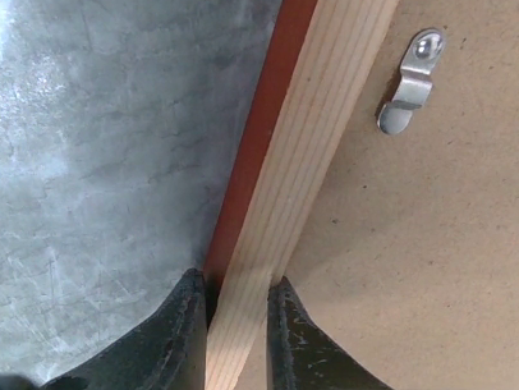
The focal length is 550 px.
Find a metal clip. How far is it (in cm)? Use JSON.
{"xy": [427, 44], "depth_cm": 10.8}
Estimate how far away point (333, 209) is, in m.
0.135
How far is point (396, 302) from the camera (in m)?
0.167
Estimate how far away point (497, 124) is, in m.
0.125
